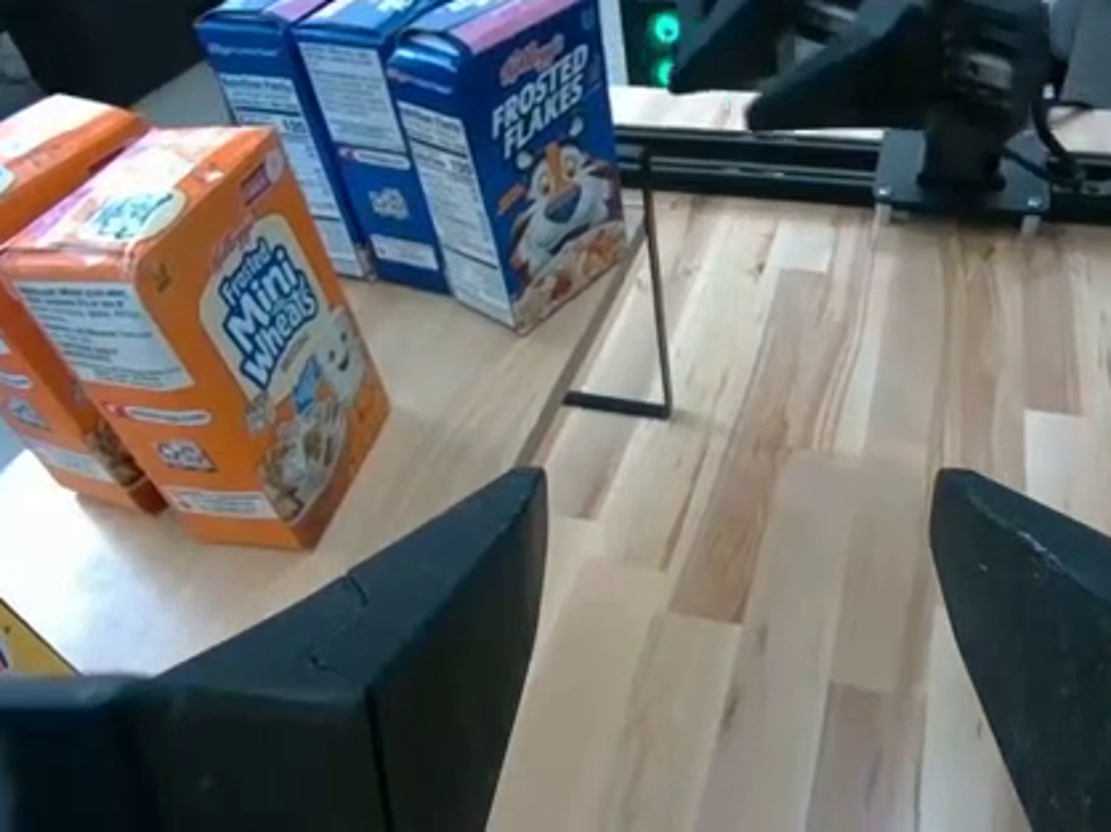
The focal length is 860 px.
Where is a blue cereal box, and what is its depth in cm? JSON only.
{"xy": [498, 83], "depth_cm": 30.6}
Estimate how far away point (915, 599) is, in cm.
42.3
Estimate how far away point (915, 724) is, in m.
0.377
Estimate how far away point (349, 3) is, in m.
0.325
